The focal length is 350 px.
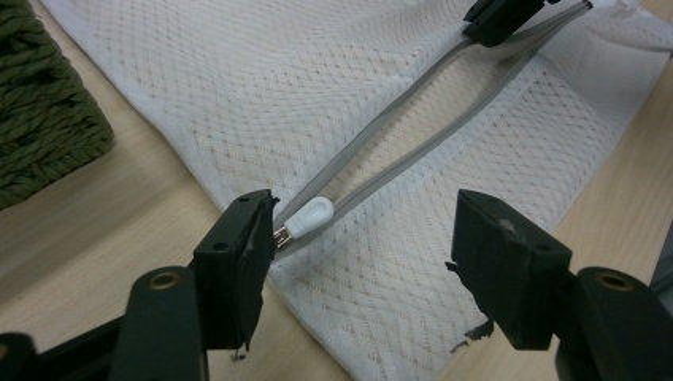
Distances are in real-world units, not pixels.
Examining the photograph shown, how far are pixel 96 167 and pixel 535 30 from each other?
0.964 ft

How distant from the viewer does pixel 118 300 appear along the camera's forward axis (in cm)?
12.5

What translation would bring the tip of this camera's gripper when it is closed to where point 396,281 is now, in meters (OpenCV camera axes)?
(0.015, 0.031, 0.031)

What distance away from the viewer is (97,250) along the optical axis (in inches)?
5.20

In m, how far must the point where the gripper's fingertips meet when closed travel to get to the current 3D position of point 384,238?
0.04

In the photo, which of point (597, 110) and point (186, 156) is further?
point (597, 110)

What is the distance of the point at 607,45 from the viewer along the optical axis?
0.884 ft

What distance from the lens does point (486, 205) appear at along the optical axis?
0.09 meters

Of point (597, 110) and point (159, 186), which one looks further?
point (597, 110)

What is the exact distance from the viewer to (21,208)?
13.5 cm

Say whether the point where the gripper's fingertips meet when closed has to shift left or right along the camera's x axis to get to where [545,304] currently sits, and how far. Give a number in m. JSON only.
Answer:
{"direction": "right", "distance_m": 0.033}

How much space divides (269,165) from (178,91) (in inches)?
2.58

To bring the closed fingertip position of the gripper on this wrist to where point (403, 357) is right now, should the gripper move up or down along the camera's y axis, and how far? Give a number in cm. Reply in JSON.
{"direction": "down", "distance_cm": 5.5}

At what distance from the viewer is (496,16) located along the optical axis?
21.1cm

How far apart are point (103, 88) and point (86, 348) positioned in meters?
0.15

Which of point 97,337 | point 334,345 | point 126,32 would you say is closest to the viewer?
point 97,337

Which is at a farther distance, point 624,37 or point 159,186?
point 624,37

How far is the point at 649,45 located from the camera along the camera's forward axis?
0.906ft

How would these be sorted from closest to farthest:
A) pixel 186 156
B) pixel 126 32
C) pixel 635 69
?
pixel 186 156, pixel 126 32, pixel 635 69

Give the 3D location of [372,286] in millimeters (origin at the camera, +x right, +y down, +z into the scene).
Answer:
(15, 39, 142)

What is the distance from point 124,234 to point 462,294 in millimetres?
141

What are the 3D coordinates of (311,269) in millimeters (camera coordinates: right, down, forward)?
(-10, 32, 142)

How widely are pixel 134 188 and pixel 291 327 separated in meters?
0.09

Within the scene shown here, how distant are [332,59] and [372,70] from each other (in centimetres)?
2.5

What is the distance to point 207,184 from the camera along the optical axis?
154 mm

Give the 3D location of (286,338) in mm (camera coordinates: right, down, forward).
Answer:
(-19, 55, 127)

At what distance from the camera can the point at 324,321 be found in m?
0.13
